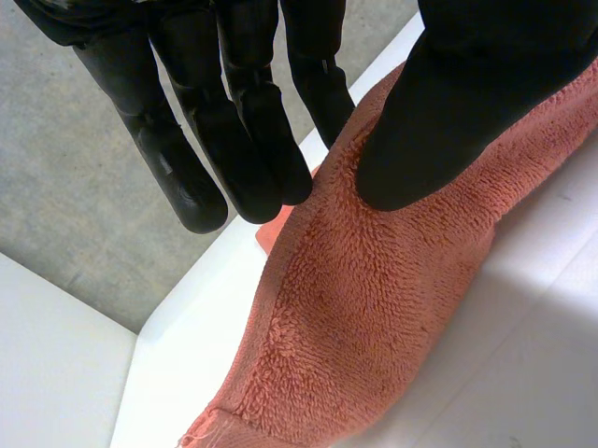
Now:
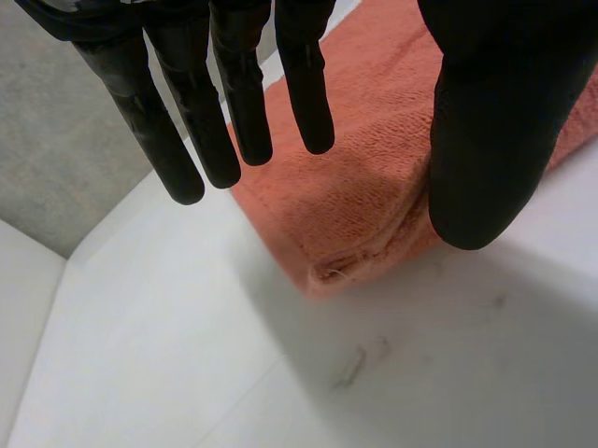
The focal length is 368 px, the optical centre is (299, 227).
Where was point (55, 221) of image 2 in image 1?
[127, 299]
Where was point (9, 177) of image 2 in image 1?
[89, 262]
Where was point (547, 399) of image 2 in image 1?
out of view
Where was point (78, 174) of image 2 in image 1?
[145, 254]
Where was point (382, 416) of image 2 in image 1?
out of view
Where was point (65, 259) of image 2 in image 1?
[136, 334]
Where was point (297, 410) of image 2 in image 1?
out of view
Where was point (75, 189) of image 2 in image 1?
[143, 268]
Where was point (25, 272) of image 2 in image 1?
[101, 353]
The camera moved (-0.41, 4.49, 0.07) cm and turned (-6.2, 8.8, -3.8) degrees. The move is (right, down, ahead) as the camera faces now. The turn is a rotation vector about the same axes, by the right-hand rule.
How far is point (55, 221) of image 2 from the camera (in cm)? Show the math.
In image 1: (127, 299)
Lens distortion: small
With the camera's turn undone = (127, 299) rotated by (6.2, -8.8, 3.8) degrees = (52, 249)
Disparity in y = 249 - 221 = 28 px
Pixels from centre = 249 - 227 = 22 px
Depth = (focal length · move down - pixels from centre · move ahead) / disparity = (368 · 4.49 - 22 · 0.07) / 28 = (1652.32 - 1.54) / 28 = 1650.78 / 28 = 59.0 cm
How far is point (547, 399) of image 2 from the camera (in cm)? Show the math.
In image 1: out of view, so can't triangulate
Depth ≈ 11.0 cm
